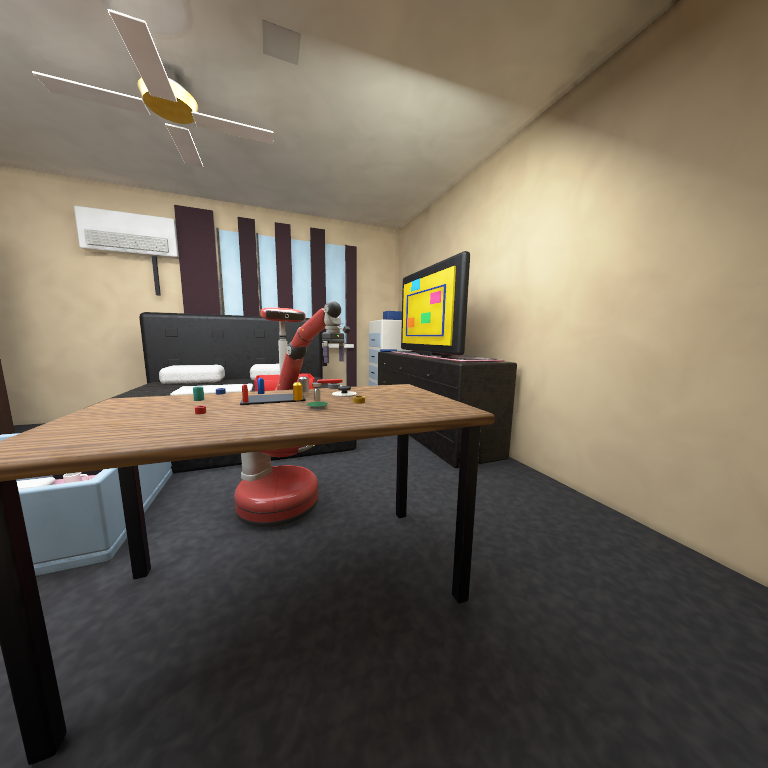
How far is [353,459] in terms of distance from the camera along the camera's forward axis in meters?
2.48

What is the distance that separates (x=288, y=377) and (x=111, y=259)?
3.49m

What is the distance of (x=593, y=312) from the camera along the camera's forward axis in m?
1.87

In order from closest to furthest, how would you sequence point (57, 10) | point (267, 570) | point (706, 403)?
point (267, 570), point (706, 403), point (57, 10)

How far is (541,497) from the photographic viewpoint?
75.99 inches

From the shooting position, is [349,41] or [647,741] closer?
[647,741]

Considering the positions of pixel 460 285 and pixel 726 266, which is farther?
pixel 460 285

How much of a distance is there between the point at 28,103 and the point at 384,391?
3433 millimetres

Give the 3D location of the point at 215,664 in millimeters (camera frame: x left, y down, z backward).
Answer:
(538, 896, -924)

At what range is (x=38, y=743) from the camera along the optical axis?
0.70 m

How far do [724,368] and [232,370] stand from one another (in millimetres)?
4100

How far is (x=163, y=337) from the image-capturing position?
3.26 meters

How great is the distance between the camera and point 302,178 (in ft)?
10.12

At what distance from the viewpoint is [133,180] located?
10.417 feet

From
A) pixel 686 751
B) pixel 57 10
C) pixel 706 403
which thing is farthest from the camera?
pixel 57 10

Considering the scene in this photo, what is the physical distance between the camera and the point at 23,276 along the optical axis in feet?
10.18

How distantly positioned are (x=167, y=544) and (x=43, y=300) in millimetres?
3624

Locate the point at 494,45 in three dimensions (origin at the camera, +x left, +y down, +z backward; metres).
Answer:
(-0.633, -1.940, -1.657)

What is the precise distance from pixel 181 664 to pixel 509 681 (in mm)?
1033

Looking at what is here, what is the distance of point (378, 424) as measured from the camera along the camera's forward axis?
2.864 ft

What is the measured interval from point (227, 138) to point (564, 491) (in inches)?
152.79

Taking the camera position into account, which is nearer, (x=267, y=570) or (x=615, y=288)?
(x=267, y=570)

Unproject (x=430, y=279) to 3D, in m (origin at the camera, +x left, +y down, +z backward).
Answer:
(-0.433, -0.972, -2.690)
